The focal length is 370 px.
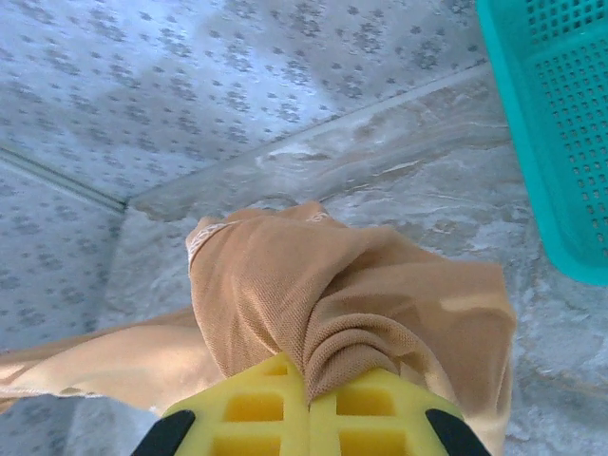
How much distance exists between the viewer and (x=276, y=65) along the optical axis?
1.754ft

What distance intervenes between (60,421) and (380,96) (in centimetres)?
86.6

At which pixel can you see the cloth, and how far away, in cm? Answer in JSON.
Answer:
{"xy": [332, 294], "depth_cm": 8.9}

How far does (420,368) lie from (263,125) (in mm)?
620

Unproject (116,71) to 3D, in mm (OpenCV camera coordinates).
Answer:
(-286, -238, 557)

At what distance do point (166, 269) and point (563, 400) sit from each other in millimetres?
626

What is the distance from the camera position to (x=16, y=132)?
0.698m

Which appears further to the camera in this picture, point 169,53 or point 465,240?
point 169,53

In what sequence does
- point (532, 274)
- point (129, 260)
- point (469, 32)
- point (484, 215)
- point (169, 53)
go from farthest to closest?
point (129, 260)
point (169, 53)
point (469, 32)
point (484, 215)
point (532, 274)

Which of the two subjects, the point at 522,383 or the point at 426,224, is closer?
the point at 522,383

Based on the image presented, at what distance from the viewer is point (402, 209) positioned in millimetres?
481

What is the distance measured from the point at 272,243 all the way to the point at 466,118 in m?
0.459

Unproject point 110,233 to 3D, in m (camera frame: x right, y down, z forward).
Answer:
(-0.480, 0.012, 0.909)

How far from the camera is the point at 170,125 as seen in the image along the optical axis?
666 millimetres

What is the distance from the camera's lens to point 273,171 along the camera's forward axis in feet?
2.113

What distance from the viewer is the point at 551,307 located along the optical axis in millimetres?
355

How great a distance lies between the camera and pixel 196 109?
0.625m

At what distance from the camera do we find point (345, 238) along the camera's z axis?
103mm
